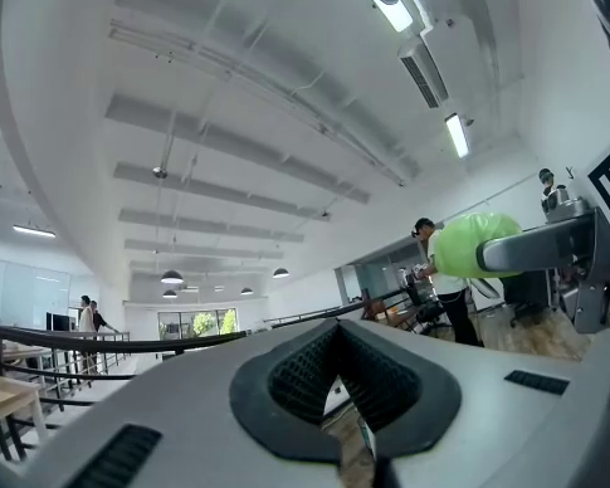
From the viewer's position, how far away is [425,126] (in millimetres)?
2493

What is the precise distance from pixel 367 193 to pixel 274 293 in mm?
5399

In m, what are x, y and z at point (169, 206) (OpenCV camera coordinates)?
(-3.201, -0.800, 4.051)

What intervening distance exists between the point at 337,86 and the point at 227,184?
9.469ft

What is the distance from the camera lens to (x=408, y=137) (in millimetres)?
2782

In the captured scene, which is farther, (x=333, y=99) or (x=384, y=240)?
(x=384, y=240)

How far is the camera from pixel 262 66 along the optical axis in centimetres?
148.9

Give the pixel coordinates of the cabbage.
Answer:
[472, 245]

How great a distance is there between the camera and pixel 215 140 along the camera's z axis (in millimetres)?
2541

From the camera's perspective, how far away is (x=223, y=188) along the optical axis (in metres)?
3.939

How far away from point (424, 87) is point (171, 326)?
886.8 cm

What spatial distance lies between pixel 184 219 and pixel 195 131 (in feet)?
9.533

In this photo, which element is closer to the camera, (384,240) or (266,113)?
(266,113)

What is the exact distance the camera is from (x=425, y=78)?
1.195m

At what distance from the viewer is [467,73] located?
1.399 m

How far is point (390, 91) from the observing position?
192.2 cm

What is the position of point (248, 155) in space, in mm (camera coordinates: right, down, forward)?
(-950, -1411, 2886)

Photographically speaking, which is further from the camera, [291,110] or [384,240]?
[384,240]
